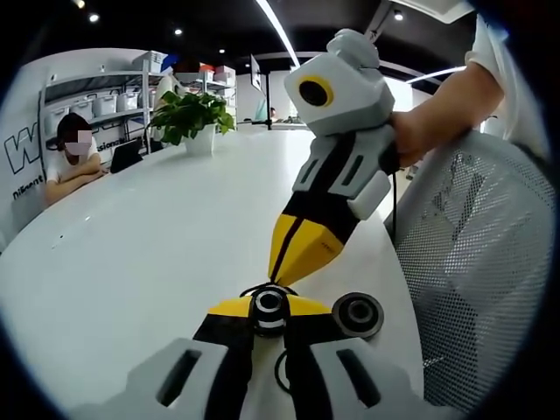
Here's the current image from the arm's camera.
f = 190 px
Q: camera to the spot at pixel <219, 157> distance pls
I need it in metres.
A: About 0.632 meters.
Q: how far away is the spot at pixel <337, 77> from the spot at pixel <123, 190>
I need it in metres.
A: About 0.575 meters.
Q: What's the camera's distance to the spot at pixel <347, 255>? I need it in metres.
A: About 0.191 meters.
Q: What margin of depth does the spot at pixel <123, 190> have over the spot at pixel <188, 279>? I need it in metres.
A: About 0.240 meters.
